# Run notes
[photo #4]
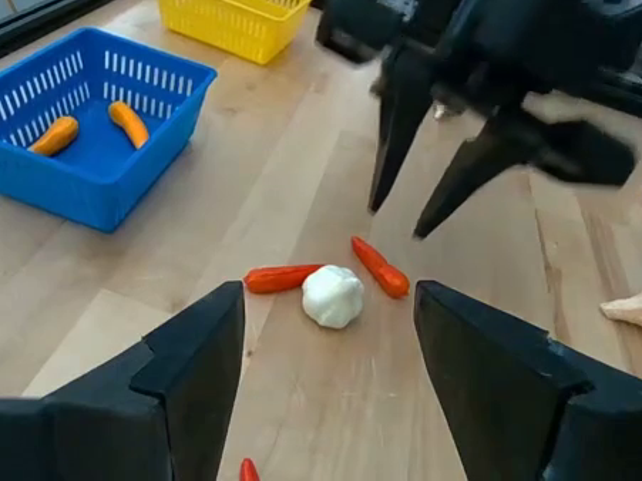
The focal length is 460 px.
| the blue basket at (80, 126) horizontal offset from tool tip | Left by 17 centimetres |
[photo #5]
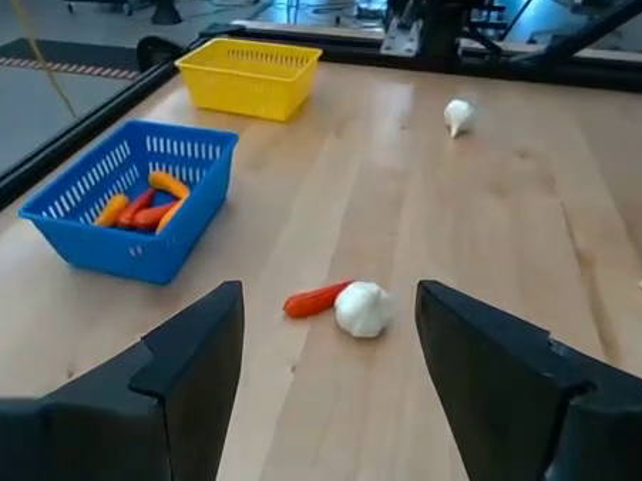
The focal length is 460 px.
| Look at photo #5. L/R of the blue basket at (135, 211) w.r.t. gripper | Left |
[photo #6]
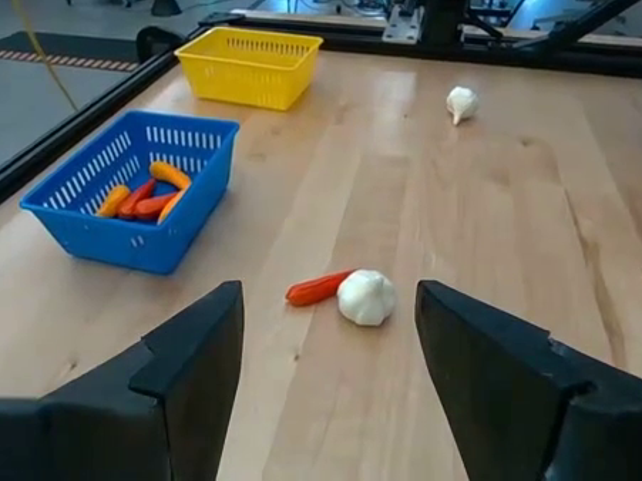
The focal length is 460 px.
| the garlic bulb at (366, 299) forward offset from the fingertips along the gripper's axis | 16 centimetres |
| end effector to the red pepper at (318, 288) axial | 19 centimetres |
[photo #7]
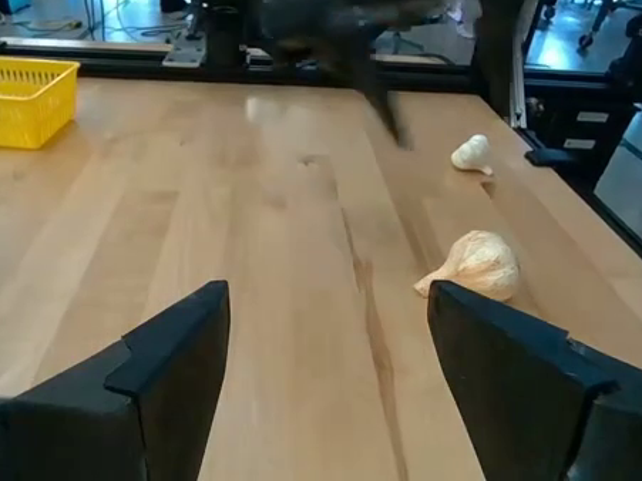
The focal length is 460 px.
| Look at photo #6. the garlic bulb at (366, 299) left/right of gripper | Right |
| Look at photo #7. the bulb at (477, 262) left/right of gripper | Right |
